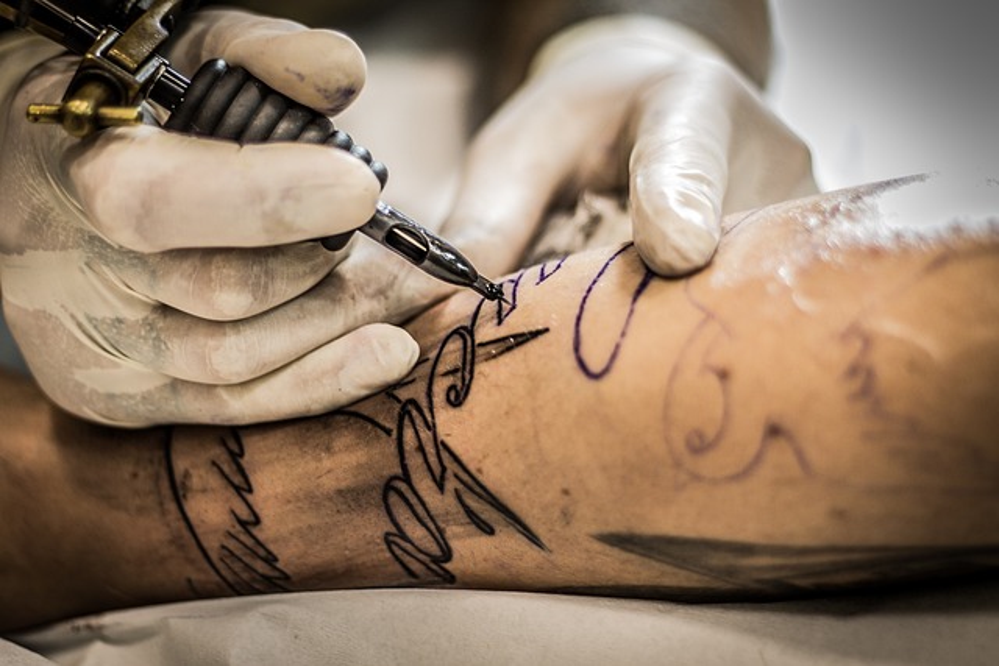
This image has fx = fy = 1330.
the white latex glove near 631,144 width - 3.8 inches
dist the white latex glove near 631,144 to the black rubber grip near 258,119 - 4.9 inches
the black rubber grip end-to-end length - 1.9 inches
